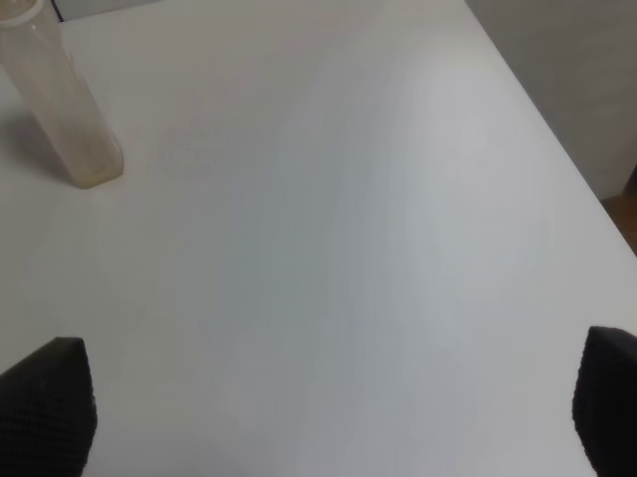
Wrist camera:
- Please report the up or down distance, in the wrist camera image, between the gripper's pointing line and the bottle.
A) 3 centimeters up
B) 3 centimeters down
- A
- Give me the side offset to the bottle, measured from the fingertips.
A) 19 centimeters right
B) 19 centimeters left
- B
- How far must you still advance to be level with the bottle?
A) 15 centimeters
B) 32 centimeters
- B
